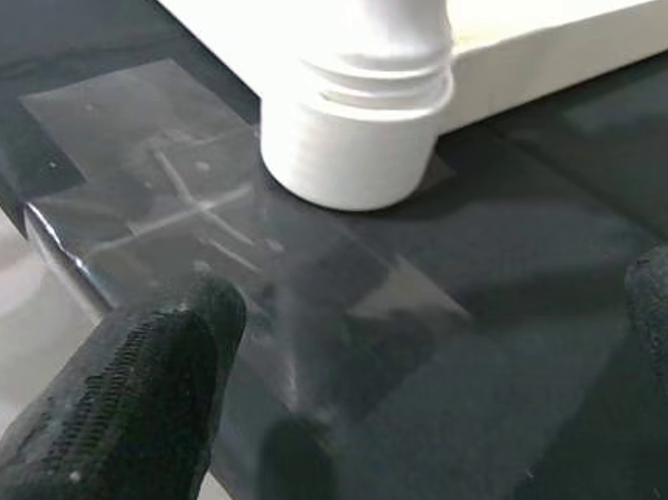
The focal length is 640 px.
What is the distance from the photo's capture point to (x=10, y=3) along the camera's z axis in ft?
0.798

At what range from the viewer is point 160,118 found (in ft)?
0.688

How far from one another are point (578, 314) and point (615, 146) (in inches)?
3.86

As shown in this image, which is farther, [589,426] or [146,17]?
[146,17]

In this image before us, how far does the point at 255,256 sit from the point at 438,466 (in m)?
0.073

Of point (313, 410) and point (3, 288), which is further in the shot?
point (3, 288)

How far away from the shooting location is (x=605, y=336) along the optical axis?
0.559 ft

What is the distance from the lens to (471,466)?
14.1 cm

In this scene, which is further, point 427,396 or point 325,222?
point 325,222

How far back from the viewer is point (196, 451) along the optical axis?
0.083 m

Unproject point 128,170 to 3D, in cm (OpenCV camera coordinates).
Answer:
(-6.0, -2.4, 19.2)

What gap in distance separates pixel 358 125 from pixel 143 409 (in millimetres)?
107

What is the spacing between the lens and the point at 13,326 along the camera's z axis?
3.018ft

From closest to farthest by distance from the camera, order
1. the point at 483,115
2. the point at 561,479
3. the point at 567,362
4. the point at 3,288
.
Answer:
the point at 561,479
the point at 567,362
the point at 483,115
the point at 3,288

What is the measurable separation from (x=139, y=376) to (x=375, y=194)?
0.386ft

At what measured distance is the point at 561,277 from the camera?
0.606 ft

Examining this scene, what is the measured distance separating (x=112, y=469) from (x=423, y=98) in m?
0.120

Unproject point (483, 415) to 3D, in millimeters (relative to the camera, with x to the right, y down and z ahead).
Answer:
(36, 40, 150)

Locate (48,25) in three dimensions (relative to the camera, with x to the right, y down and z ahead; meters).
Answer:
(-0.104, -0.083, 0.237)

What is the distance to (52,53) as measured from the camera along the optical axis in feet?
0.739

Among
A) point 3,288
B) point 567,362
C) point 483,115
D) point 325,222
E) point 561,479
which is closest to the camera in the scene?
point 561,479

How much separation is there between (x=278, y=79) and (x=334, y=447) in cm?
9.5

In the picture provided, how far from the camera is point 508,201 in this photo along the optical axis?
206 millimetres
